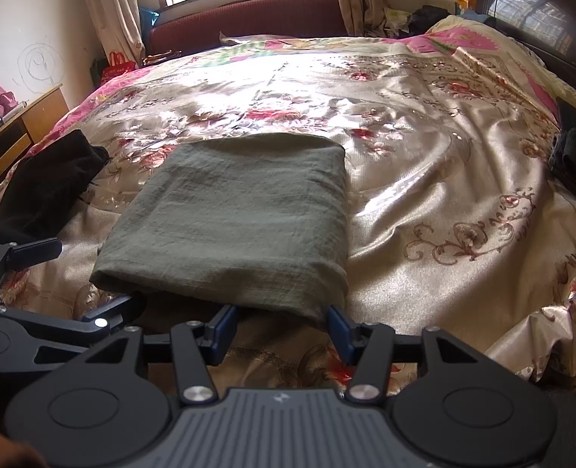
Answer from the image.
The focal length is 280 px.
Q1. how far away is the point at 275,173 from the camera in this shot
[inches] Use a full sentence.
A1. From the viewpoint of this photo, the point at 275,173 is 10.4 inches away.

Q2. Is there a black garment in this image?
A2. Yes

Q3. How far does the camera sit from the point at 471,75, in inches? Use a full sentence.
A3. Relative to the camera, the point at 471,75 sits at a depth of 22.6 inches.

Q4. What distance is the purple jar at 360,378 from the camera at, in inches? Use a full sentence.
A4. This image doesn't seem to have a purple jar in it.

Q5. For this image, determine the depth of the tape measure at 44,247. [inches] Use a full sentence.
A5. I'd need a view that shows the tape measure, and this one doesn't.

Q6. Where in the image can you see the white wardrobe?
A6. This image doesn't seem to have a white wardrobe in it.

Q7. Point to the flowered satin bedspread.
A7. 455,179

